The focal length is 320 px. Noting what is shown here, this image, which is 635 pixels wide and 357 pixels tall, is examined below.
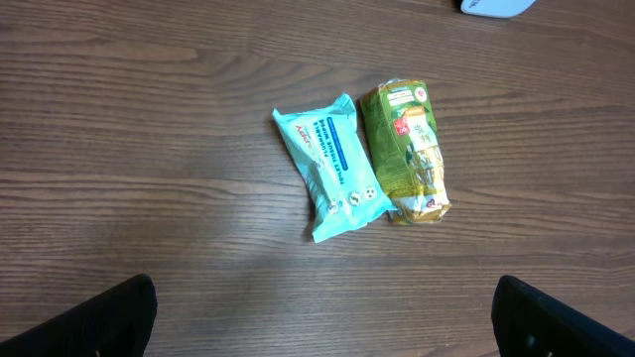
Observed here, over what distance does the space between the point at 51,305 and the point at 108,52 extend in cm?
21.6

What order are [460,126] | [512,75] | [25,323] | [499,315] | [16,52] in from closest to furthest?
[499,315]
[25,323]
[16,52]
[460,126]
[512,75]

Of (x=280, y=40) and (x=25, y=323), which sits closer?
(x=25, y=323)

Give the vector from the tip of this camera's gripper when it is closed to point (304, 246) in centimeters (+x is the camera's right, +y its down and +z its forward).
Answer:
(-1.3, 2.9, 20.7)

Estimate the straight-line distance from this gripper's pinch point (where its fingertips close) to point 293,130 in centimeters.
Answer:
20.3

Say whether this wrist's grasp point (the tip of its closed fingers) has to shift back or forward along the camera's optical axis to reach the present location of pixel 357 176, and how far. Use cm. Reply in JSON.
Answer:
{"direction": "forward", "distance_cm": 19.3}

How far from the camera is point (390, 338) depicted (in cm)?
31.1

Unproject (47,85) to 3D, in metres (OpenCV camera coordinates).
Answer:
(-0.228, -0.079, 0.268)

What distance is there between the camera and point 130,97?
28.2 centimetres

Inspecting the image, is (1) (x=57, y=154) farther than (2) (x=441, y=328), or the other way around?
(2) (x=441, y=328)

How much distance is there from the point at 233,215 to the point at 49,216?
14.4cm

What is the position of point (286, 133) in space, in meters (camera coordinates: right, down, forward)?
(-0.028, -0.041, 0.283)

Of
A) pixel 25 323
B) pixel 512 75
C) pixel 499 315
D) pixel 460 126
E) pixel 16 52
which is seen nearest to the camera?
pixel 499 315

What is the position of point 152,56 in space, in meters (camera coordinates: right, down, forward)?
(-0.151, -0.113, 0.291)

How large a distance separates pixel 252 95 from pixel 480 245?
0.939ft

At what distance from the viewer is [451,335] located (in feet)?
1.073

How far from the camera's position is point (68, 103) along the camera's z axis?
10.62 inches

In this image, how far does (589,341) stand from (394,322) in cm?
27.7

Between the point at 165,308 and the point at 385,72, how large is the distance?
1.020 ft

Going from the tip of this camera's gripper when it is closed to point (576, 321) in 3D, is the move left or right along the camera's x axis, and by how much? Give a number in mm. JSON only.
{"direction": "right", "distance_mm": 55}

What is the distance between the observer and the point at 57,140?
0.264 metres

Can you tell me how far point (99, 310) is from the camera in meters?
0.071

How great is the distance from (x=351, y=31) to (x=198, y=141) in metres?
0.197

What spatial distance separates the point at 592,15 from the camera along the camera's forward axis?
1.438 feet

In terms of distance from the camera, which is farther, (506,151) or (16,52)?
(506,151)

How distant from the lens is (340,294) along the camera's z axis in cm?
30.5

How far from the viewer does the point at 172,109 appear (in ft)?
0.950
